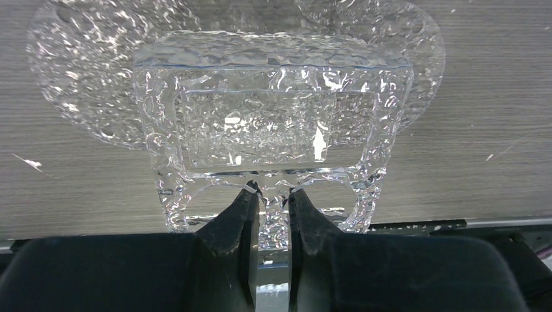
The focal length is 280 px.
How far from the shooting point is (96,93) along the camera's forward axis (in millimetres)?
204

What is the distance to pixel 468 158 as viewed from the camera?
0.281 m

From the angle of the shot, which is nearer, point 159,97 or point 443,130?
point 159,97

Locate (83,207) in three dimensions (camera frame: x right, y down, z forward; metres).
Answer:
(-0.187, 0.048, 0.271)

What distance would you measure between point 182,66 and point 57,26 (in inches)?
5.41

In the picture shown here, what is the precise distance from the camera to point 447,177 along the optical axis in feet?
0.968

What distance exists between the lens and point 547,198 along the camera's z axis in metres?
0.334

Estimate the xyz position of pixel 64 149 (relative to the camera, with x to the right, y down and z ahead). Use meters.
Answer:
(-0.175, -0.007, 0.230)

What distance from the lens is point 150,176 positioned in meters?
0.255

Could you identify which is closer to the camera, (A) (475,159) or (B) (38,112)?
(B) (38,112)

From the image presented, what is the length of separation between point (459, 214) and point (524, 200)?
3.06 inches

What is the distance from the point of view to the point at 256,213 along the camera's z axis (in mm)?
108

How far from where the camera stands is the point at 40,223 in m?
0.278

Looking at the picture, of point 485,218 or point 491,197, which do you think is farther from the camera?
point 485,218

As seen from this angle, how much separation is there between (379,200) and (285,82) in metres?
0.227

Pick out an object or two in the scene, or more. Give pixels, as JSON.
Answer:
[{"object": "clear rectangular dish", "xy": [261, 123]}]

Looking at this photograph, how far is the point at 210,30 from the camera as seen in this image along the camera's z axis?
0.609ft

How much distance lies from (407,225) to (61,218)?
1.241ft
